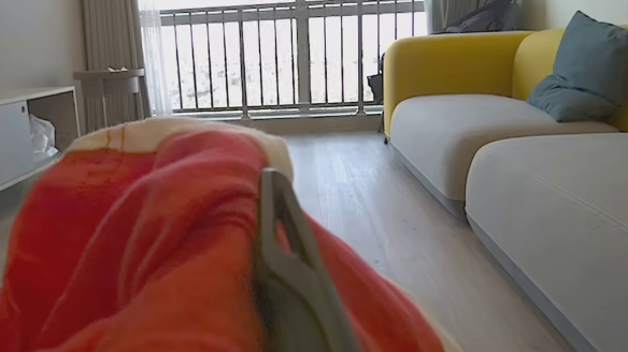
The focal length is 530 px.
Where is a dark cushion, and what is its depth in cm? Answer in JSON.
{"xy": [580, 94], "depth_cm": 173.1}
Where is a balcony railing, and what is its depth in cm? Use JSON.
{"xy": [241, 48], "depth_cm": 391.2}
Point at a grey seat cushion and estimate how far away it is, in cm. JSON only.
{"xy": [446, 127], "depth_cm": 189.7}
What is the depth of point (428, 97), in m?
2.636
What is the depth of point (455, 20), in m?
3.531
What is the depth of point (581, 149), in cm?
131.4
